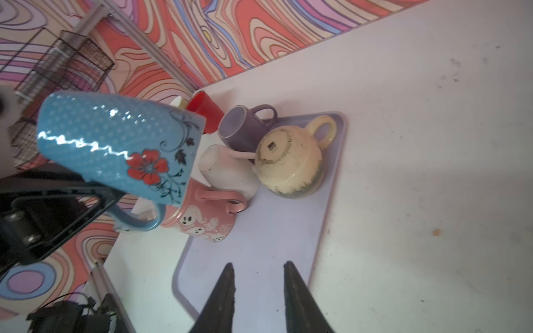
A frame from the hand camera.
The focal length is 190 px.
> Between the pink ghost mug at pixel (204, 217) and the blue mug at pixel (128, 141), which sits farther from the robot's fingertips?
The pink ghost mug.
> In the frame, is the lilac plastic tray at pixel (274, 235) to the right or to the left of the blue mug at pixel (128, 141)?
Right.
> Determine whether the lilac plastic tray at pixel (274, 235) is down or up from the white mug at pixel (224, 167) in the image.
Down.
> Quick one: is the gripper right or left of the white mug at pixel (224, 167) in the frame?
Right.
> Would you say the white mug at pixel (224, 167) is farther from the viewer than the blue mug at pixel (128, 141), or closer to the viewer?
Farther.
